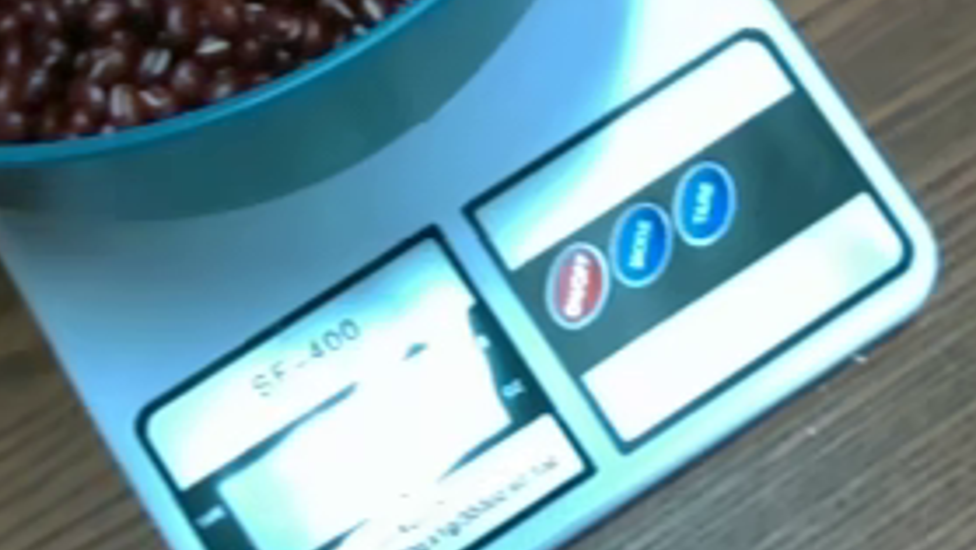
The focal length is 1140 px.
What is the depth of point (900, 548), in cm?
21.6
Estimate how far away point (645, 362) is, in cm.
21.1
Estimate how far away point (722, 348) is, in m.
0.212
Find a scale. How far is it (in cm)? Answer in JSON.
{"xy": [404, 362], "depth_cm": 21.2}
